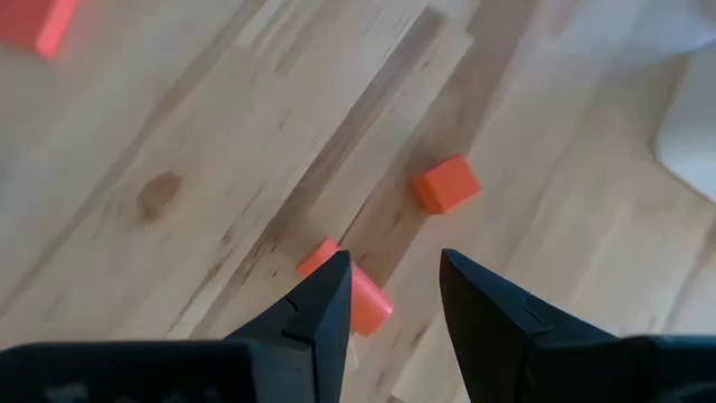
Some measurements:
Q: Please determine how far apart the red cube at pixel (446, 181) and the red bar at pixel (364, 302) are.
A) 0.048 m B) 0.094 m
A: B)
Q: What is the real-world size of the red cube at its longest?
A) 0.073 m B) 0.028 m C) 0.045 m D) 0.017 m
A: C)
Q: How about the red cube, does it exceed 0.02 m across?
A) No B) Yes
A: B)
